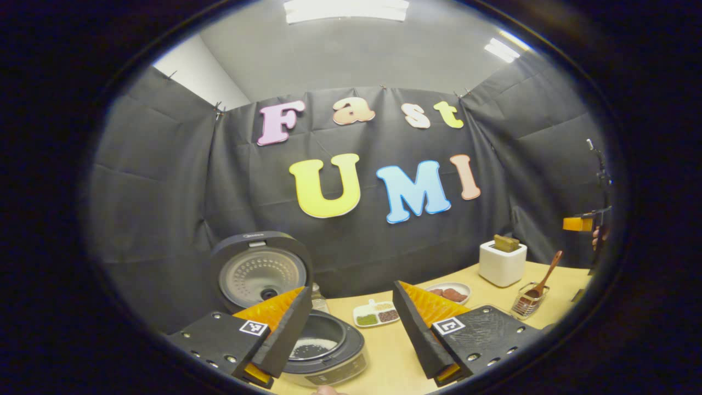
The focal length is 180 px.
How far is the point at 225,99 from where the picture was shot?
144.3 cm

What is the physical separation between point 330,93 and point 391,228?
1.04 meters

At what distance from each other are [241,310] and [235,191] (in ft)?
2.32

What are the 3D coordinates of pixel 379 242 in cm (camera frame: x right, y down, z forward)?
(13.5, 22.8, 82.4)

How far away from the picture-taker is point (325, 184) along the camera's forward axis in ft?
2.83

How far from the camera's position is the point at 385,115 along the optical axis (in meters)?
0.94

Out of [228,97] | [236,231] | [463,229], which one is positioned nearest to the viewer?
[236,231]

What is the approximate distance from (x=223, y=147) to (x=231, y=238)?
907 millimetres

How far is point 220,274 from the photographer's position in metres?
0.25

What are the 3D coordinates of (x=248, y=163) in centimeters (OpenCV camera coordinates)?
(-56.8, -23.6, 83.0)

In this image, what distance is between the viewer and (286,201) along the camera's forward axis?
0.82 meters

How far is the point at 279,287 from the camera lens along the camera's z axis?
0.36 m

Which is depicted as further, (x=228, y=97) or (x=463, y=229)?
(x=228, y=97)

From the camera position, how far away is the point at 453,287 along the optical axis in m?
0.58

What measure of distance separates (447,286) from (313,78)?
2.88m

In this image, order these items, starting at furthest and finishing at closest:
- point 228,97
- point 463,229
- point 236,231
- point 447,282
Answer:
point 228,97, point 463,229, point 236,231, point 447,282

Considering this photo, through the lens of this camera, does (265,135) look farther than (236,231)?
Yes

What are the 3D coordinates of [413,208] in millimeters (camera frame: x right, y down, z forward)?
(319, 43, 860)

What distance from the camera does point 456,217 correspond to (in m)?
0.86

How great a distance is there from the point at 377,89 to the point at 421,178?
0.77 meters

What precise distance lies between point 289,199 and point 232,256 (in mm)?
577

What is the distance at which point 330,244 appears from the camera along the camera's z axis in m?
0.80

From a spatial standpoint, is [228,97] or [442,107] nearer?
[442,107]
